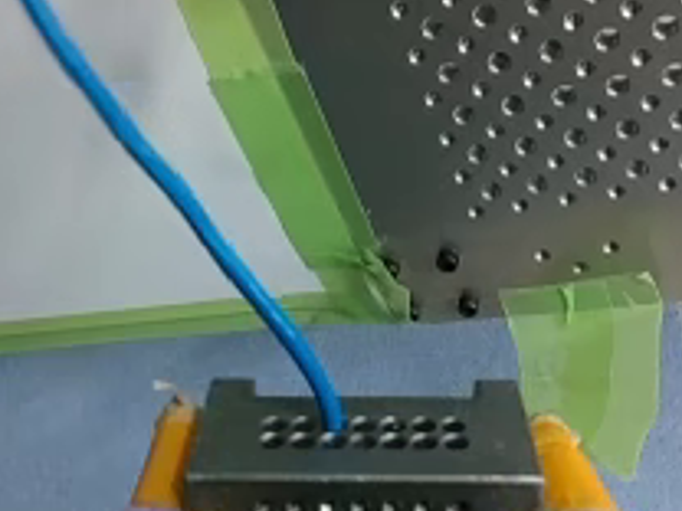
- Camera distance of the spot at 221,368 (inches)?
- Approx. 25.5 inches
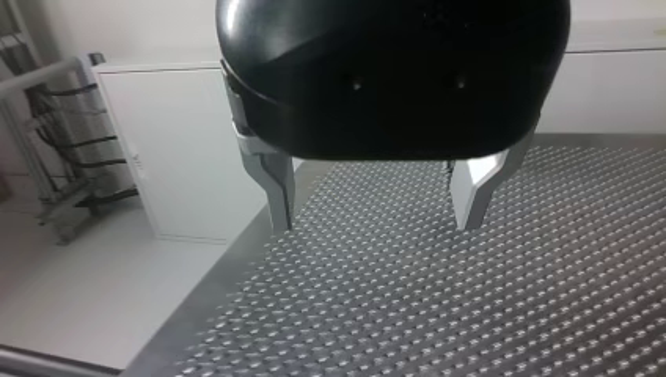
- Camera distance of the white cabinet at 181,148 (inches)?
- Approx. 66.8 inches
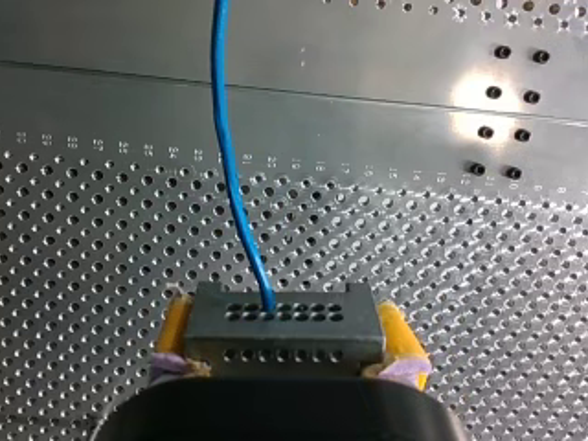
- Camera distance of the spot at 390,173 (inches)?
- Approx. 18.0 inches
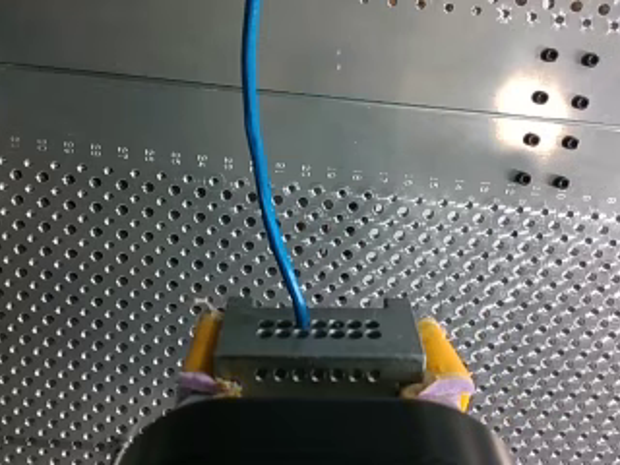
- Camera distance of the spot at 495,212 (inches)?
- Approx. 18.1 inches
